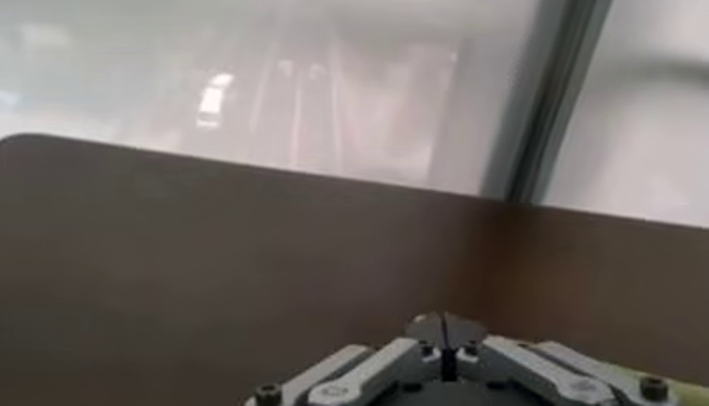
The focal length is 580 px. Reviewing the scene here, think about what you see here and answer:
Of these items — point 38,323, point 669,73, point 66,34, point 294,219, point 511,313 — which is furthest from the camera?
point 669,73

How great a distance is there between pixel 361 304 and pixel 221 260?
0.343 ft

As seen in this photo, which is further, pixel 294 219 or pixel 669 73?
pixel 669 73

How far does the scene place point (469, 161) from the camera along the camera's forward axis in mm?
760

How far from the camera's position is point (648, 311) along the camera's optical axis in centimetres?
44.3

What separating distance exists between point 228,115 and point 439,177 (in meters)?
0.275

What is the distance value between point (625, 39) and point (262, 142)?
47.1cm

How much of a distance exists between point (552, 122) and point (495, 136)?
0.075 meters

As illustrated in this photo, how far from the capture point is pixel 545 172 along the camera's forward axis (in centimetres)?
76.2

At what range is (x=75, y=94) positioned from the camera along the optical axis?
0.670 m

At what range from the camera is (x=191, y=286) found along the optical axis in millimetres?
396

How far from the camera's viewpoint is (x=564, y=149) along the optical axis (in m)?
0.768

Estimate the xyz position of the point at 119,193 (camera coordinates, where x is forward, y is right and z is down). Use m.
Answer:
(0.480, -0.183, -0.008)

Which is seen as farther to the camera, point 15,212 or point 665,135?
point 665,135

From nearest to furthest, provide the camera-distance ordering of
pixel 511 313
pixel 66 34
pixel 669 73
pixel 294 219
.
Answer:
pixel 511 313, pixel 294 219, pixel 66 34, pixel 669 73

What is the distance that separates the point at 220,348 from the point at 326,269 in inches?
4.20

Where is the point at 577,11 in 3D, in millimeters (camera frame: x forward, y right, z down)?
(670, 269, -231)

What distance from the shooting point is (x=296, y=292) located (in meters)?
0.405

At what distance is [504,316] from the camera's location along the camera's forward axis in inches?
16.24

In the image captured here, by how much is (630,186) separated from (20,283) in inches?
29.04

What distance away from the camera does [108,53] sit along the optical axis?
0.653 metres

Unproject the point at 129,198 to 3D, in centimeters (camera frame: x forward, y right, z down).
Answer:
(47.5, -17.3, -0.4)

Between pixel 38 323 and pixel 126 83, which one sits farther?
pixel 126 83
